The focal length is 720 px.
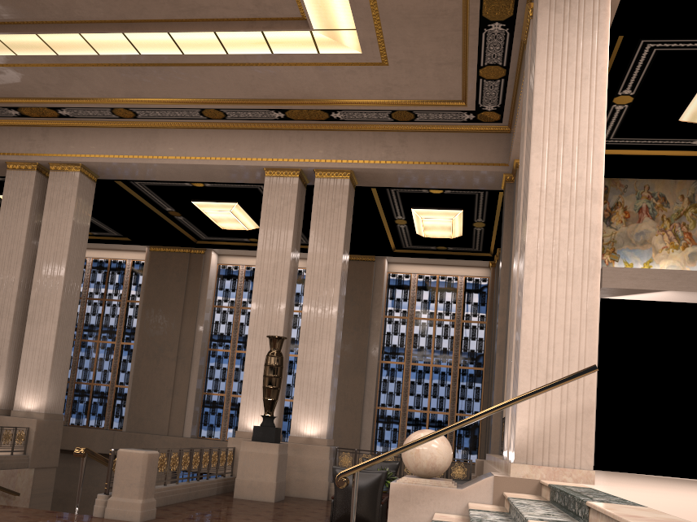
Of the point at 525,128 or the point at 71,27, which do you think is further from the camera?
the point at 71,27

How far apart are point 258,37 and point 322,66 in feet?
4.06

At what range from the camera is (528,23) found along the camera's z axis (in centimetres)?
889

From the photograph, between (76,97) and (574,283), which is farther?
(76,97)

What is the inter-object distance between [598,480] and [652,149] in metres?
6.96

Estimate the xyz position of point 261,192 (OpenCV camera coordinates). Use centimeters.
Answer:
(-199, -156, 1662)

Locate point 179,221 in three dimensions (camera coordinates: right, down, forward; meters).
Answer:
(-4.60, -1.06, 19.61)

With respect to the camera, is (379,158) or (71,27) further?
(379,158)

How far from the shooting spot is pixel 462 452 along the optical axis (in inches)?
777

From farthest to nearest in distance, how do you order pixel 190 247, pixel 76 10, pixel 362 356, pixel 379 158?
pixel 190 247 → pixel 362 356 → pixel 379 158 → pixel 76 10

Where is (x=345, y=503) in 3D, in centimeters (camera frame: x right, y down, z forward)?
(-3, 280, 807)

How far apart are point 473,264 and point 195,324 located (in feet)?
27.4

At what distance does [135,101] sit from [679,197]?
10.4 metres

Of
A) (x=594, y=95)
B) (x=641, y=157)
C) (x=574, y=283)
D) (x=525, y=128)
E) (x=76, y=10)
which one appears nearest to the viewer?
(x=574, y=283)

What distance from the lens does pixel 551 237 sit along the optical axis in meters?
6.95

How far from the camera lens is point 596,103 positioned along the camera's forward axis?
23.7 ft

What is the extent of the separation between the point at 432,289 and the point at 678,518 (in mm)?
17681

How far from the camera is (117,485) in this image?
8.15 metres

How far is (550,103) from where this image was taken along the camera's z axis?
729 cm

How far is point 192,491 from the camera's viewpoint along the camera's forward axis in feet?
35.4

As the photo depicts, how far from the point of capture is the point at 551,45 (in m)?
7.43

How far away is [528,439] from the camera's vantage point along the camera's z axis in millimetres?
6520

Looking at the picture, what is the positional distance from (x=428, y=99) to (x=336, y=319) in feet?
14.3
